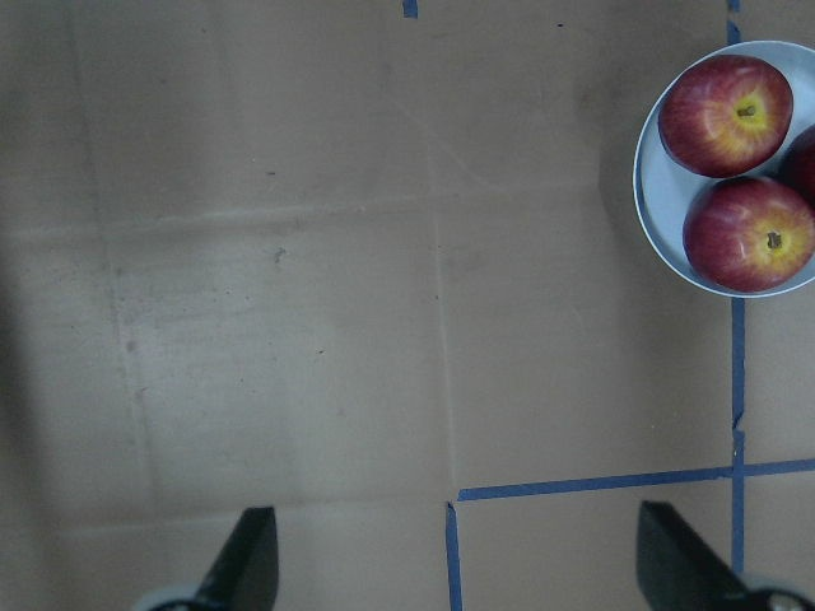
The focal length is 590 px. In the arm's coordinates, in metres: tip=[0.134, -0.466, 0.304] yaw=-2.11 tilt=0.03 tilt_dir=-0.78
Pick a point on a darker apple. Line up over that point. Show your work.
Darker apple: at (726, 113)
Where the gripper would land: (426, 352)
Gap right in the image ~ 0.190 m
Gap up in the image ~ 0.158 m
Image right, in the arm's axes = (cos(yaw), sin(yaw)) = (cos(-2.11), sin(-2.11)) = (-0.513, -0.858)
Image up, in the arm's axes = (-sin(yaw), cos(yaw)) = (0.858, -0.513)
Move = gap right * image right + gap up * image up = 0.190 * (-0.513, -0.858) + 0.158 * (0.858, -0.513) = (0.038, -0.244) m
Goal = tip + move = (0.134, -0.466) + (0.038, -0.244) = (0.172, -0.710) m
Length of the move = sqrt(0.038**2 + (-0.244)**2) = 0.247 m
Lined up already (within 0.02 m)? 0.247 >= 0.02, so no
